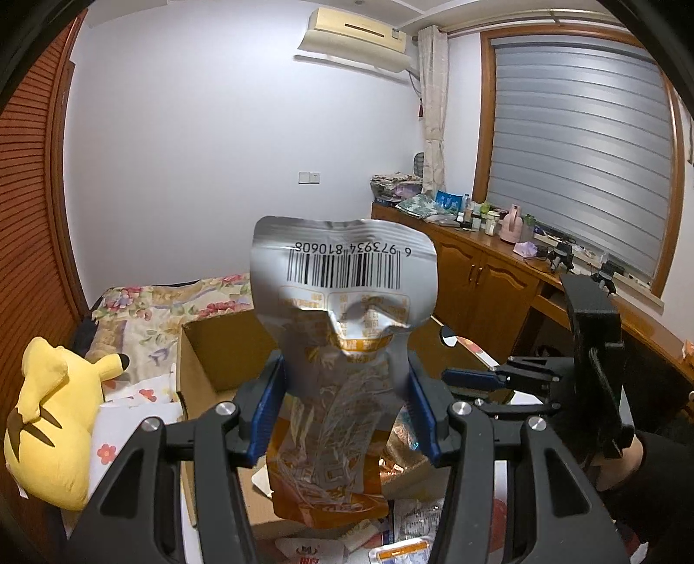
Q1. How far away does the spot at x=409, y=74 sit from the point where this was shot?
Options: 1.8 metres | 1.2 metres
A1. 1.8 metres

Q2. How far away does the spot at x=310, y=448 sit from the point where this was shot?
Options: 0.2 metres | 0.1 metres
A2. 0.1 metres

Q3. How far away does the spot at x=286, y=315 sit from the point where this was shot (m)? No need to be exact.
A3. 0.1 metres

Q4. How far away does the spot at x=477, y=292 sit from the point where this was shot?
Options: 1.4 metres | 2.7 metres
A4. 1.4 metres

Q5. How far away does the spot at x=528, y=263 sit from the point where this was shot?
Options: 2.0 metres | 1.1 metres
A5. 1.1 metres

